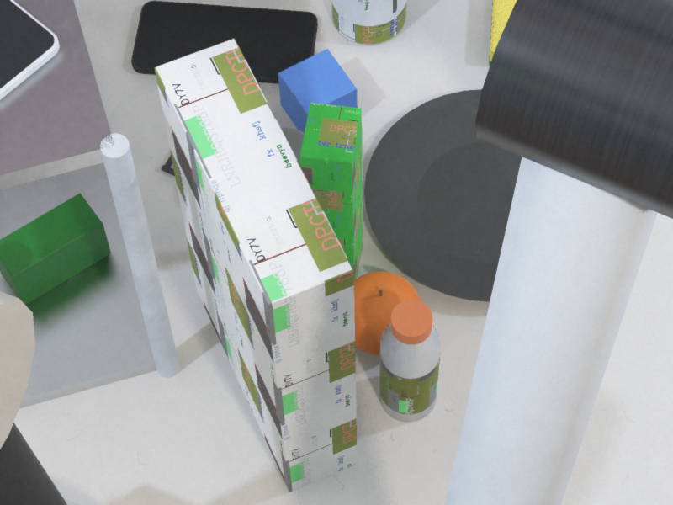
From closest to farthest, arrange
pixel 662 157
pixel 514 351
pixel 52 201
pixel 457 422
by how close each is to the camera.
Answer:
pixel 662 157
pixel 514 351
pixel 457 422
pixel 52 201

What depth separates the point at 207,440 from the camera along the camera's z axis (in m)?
1.32

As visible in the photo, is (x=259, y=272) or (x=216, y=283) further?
(x=216, y=283)

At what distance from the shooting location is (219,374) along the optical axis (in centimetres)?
134.8

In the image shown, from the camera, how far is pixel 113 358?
1339 millimetres

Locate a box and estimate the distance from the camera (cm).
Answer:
(336, 171), 121.8 cm

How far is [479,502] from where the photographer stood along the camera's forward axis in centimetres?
84.5

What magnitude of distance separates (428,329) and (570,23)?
24.50 inches

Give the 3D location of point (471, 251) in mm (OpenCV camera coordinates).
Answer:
(111, -1, 1394)

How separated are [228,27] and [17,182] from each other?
473mm

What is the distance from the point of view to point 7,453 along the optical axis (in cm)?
86.4

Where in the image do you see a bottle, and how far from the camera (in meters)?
[409, 363], 1.238 meters

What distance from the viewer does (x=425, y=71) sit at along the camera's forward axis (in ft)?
4.88

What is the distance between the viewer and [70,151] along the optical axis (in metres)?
1.07

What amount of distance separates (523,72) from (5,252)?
79.2 cm

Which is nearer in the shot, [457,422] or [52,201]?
[457,422]

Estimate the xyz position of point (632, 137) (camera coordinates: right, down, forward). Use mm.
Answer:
(105, -41, 604)

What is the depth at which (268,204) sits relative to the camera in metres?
1.06

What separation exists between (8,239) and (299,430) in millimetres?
298
